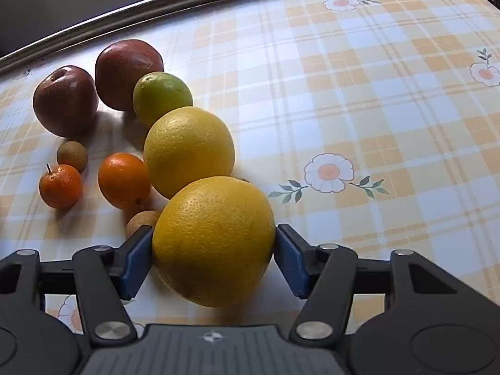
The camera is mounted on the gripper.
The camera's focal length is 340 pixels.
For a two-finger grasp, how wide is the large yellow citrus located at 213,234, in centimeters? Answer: 4
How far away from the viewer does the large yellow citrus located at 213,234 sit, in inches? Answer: 4
